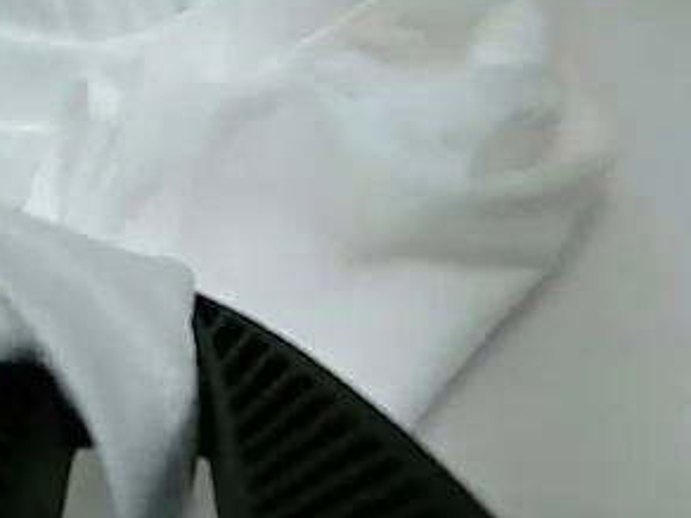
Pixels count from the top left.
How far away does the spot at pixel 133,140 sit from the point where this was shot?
20.9 cm
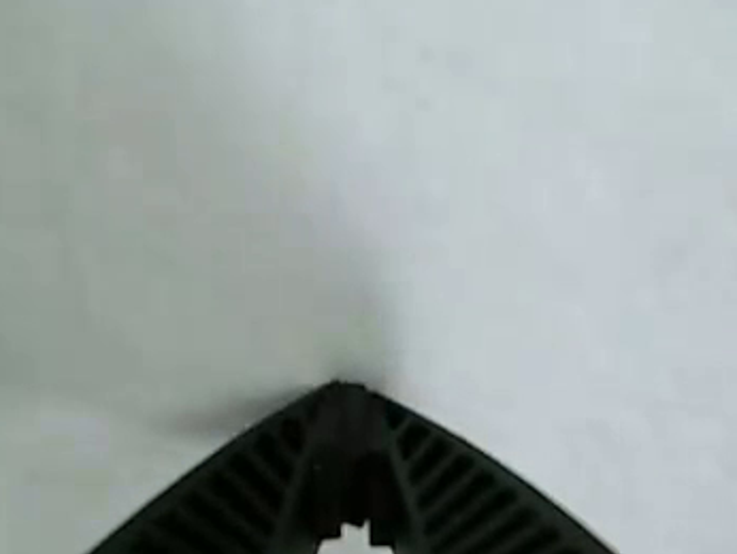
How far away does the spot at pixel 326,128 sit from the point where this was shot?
11.6 cm
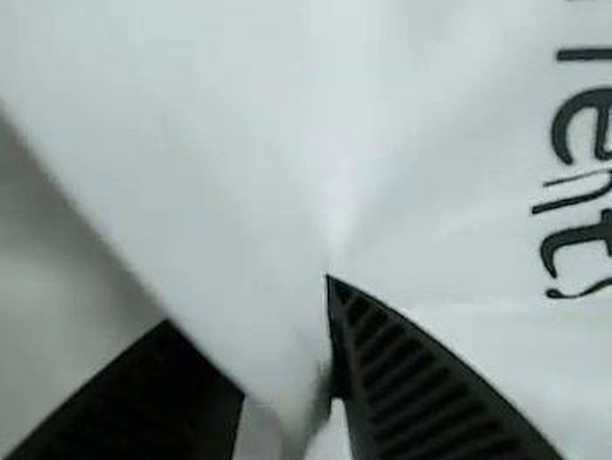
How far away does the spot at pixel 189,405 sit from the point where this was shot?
10.1 cm
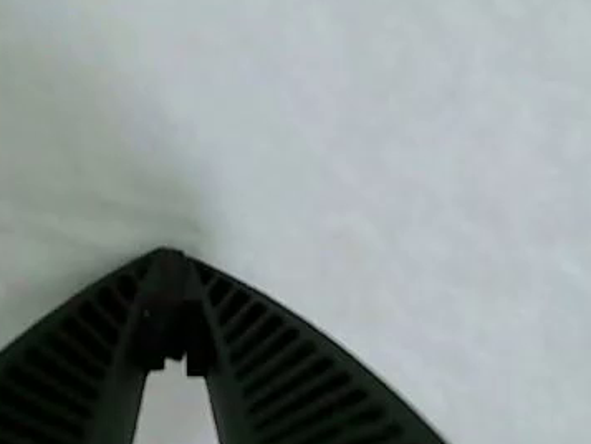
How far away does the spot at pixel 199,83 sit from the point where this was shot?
11.6 cm
